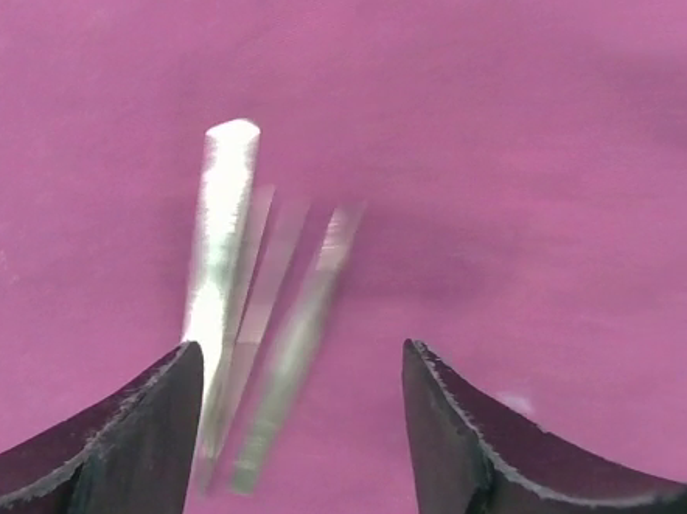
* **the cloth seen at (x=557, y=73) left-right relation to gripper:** right
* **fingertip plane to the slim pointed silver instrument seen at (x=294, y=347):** 41 millimeters
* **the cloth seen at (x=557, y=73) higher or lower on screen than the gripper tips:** higher
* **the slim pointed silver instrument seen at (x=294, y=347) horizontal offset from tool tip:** left by 8 millimeters
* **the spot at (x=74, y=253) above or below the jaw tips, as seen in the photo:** above
